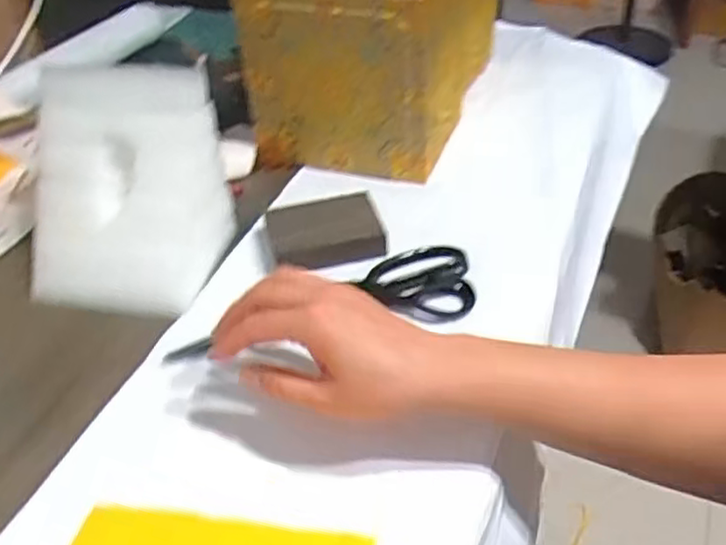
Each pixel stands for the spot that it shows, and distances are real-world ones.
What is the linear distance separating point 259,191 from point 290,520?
0.374 metres

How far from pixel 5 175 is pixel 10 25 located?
0.291 m

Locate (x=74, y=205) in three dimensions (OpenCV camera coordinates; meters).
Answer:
(-0.243, -0.057, 0.587)

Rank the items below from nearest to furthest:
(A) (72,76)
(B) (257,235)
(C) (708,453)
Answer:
1. (C) (708,453)
2. (A) (72,76)
3. (B) (257,235)

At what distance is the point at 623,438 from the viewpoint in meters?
0.406

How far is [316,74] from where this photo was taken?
641mm

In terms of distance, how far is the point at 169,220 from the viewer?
0.582 metres

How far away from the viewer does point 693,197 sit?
1498 mm

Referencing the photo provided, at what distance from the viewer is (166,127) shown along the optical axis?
0.557 m

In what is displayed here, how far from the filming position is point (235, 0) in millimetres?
612

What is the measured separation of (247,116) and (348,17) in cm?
21.2

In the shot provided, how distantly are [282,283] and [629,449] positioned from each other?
0.230 meters

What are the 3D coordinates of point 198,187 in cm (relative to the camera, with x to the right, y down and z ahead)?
(-13.9, -7.2, 58.7)

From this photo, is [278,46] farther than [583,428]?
Yes

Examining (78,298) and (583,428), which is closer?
(583,428)

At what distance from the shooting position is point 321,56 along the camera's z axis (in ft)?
2.062

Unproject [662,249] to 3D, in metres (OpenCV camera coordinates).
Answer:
(0.648, -0.050, 1.504)

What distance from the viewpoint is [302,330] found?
406mm

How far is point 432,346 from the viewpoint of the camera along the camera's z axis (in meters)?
0.408

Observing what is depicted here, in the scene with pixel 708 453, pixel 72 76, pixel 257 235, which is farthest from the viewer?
pixel 257 235

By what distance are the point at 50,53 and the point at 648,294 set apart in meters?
1.287

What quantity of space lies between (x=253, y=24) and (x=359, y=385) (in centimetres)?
37.9

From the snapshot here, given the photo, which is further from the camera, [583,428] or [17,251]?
[17,251]
